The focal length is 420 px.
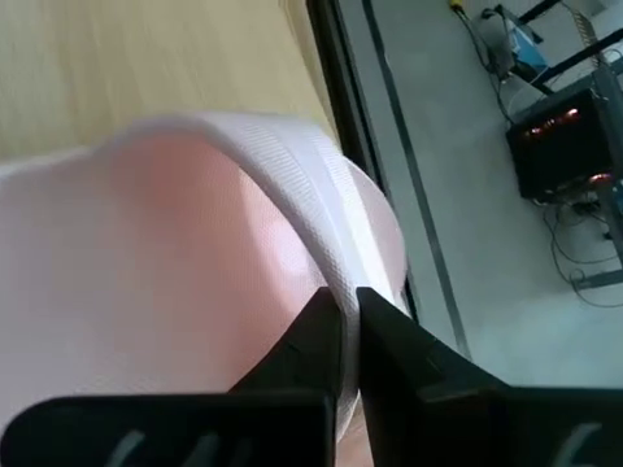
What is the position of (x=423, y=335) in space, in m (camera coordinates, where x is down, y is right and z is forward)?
(0.019, 0.021, 0.077)

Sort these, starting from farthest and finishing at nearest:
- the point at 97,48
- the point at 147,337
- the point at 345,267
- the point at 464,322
the point at 464,322 → the point at 97,48 → the point at 147,337 → the point at 345,267

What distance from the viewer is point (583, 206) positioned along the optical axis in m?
2.903

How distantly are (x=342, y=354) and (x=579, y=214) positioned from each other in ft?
11.381

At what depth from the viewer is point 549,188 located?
2.576 m

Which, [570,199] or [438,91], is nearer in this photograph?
[438,91]

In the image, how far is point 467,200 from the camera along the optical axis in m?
2.277

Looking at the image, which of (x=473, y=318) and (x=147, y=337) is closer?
(x=147, y=337)

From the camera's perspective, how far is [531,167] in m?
2.673

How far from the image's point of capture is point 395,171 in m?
1.943

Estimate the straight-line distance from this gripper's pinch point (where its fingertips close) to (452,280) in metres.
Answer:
1.998

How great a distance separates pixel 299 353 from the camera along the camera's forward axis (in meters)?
0.070

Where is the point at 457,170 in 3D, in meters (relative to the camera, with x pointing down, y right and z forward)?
(-0.344, 0.798, 2.304)

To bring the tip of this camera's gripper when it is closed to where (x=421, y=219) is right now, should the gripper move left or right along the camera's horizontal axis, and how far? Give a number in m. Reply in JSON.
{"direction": "right", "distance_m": 0.501}

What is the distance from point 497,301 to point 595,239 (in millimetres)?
1440

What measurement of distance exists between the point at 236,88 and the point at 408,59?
2.362 metres

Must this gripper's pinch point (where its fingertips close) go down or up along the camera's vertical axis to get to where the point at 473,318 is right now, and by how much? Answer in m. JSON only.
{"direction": "down", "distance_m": 0.384}

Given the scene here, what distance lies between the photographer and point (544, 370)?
2.239 meters

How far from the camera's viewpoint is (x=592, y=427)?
0.036 m

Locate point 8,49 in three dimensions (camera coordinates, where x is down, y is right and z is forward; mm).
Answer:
(-72, -119, 163)

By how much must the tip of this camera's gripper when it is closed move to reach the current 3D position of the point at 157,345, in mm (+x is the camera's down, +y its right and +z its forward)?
(18, -60, 28)

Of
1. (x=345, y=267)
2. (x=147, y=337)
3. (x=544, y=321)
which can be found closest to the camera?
(x=345, y=267)

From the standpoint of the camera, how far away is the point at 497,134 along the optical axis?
108.40 inches

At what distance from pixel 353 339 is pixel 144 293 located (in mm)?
79

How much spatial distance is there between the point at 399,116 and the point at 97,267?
2.129 metres

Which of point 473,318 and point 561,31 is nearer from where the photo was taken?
point 473,318

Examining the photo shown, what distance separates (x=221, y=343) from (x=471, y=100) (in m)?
2.866
